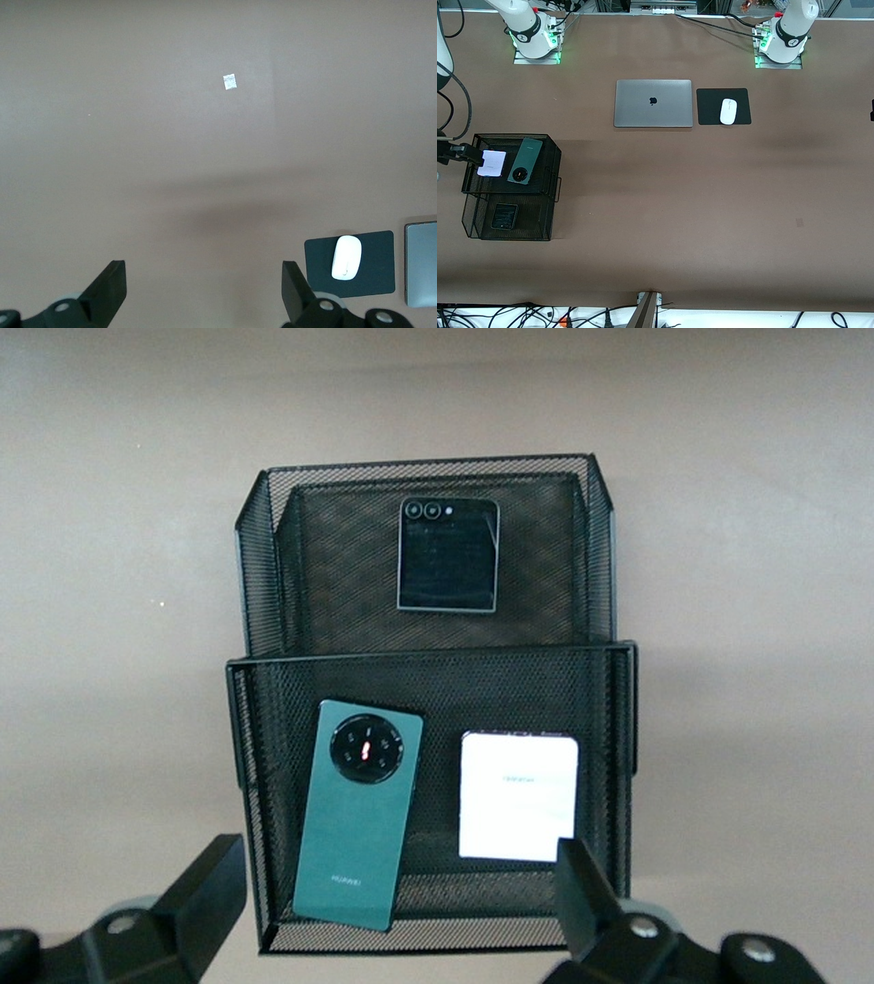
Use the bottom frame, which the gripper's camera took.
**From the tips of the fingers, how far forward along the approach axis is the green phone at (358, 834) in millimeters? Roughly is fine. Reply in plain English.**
It's 184 millimeters.

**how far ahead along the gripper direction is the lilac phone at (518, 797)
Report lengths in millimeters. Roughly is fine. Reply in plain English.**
172 millimeters or so.

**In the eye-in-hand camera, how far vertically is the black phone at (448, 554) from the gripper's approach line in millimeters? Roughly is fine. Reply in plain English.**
109 millimeters up in the wrist view.

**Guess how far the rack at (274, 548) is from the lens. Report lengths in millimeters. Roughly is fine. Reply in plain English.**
400 millimeters.

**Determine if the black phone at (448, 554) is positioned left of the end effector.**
Nope

